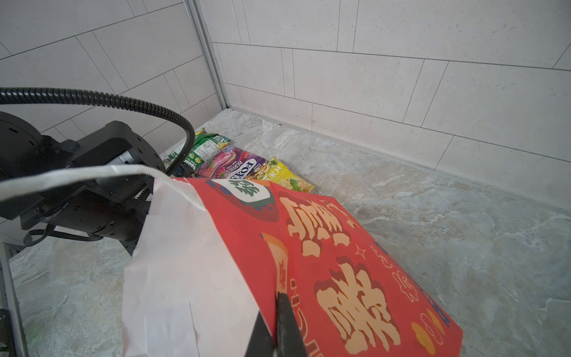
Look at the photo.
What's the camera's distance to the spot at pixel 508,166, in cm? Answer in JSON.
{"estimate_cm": 38.6}

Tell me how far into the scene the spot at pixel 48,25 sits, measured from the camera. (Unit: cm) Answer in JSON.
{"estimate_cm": 44.3}

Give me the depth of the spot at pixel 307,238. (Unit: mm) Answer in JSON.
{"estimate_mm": 172}

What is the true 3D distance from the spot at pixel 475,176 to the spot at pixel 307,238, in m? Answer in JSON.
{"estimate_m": 0.486}

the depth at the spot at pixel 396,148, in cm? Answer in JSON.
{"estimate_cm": 50.5}

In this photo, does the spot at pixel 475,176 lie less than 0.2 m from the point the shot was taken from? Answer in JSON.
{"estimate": false}

